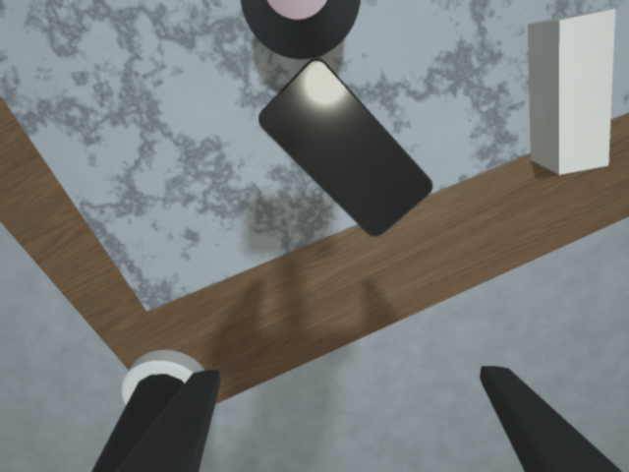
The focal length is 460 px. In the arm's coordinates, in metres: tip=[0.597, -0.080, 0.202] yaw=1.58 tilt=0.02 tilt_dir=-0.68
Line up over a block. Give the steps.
Block: at (571, 90)
Where the gripper would land: (325, 147)
Gap right in the picture ~ 0.179 m
Gap up in the picture ~ 0.048 m
Picture right, in the arm's axes = (cos(yaw), sin(yaw)) = (cos(1.58), sin(1.58)) = (-0.009, 1.000)
Picture up, in the arm's axes = (-sin(yaw), cos(yaw)) = (-1.000, -0.009)
Move = gap right * picture right + gap up * picture up = 0.179 * (-0.009, 1.000) + 0.048 * (-1.000, -0.009) = (-0.050, 0.179) m
Goal = tip + move = (0.597, -0.080) + (-0.050, 0.179) = (0.547, 0.099) m
Length of the move = sqrt((-0.050)**2 + 0.179**2) = 0.186 m
Lined up already (within 0.02 m)? 0.186 >= 0.02, so no
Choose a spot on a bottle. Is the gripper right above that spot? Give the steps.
Bottle: at (304, 32)
Where the gripper would land: (325, 147)
Gap right in the picture ~ -0.013 m
Gap up in the picture ~ 0.087 m
Picture right, in the arm's axes = (cos(yaw), sin(yaw)) = (cos(1.58), sin(1.58)) = (-0.009, 1.000)
Picture up, in the arm's axes = (-sin(yaw), cos(yaw)) = (-1.000, -0.009)
Move = gap right * picture right + gap up * picture up = -0.013 * (-0.009, 1.000) + 0.087 * (-1.000, -0.009) = (-0.087, -0.014) m
Goal = tip + move = (0.597, -0.080) + (-0.087, -0.014) = (0.510, -0.094) m
Length of the move = sqrt((-0.087)**2 + (-0.014)**2) = 0.088 m
Lined up (within 0.02 m)? 0.088 >= 0.02, so no
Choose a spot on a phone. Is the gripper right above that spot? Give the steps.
Phone: at (345, 148)
Where the gripper would land: (325, 147)
Gap right in the picture ~ 0.018 m
Gap up in the picture ~ -0.001 m
Picture right, in the arm's axes = (cos(yaw), sin(yaw)) = (cos(1.58), sin(1.58)) = (-0.009, 1.000)
Picture up, in the arm's axes = (-sin(yaw), cos(yaw)) = (-1.000, -0.009)
Move = gap right * picture right + gap up * picture up = 0.018 * (-0.009, 1.000) + (-0.001) * (-1.000, -0.009) = (0.001, 0.018) m
Goal = tip + move = (0.597, -0.080) + (0.001, 0.018) = (0.598, -0.062) m
Length of the move = sqrt(0.001**2 + 0.018**2) = 0.018 m
Lined up (within 0.02 m)? 0.018 < 0.02, so yes
